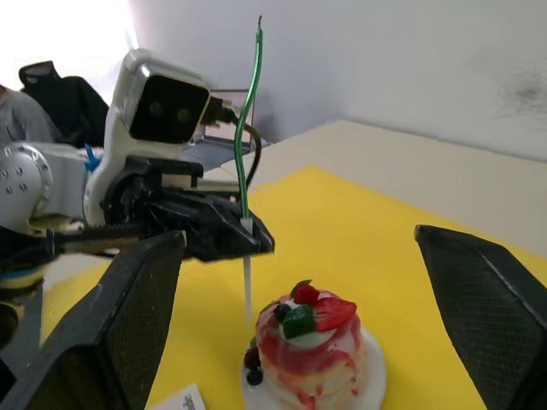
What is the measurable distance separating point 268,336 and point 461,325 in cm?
19.0

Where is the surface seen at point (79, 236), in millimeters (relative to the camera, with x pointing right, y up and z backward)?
(-95, -17, -163)

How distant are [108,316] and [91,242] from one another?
0.124 meters

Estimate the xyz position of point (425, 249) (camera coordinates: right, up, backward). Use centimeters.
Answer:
(4.5, -1.4, -10.0)

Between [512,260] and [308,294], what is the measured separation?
0.194 m

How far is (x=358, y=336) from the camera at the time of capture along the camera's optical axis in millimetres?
243

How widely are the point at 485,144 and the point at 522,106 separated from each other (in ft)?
0.302

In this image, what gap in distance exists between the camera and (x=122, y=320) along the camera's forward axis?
2.46 inches

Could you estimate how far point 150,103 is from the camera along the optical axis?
186 mm

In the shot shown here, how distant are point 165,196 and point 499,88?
0.635 m

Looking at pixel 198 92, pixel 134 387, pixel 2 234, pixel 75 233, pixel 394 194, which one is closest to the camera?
pixel 134 387

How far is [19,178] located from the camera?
23.2cm

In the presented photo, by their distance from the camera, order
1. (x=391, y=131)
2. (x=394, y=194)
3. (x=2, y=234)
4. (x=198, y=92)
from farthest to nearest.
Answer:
(x=391, y=131) → (x=394, y=194) → (x=2, y=234) → (x=198, y=92)

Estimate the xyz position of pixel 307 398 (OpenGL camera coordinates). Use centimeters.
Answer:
(2.4, -14.3, -24.1)

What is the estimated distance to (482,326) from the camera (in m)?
0.072

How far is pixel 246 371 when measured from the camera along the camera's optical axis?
0.289 metres

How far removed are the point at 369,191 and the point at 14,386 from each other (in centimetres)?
53.8

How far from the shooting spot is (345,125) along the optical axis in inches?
34.71

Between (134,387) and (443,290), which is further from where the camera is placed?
(443,290)

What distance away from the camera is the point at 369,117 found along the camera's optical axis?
86.0cm

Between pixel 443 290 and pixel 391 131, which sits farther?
pixel 391 131

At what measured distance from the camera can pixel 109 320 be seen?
0.194ft

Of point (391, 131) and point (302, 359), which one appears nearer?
point (302, 359)
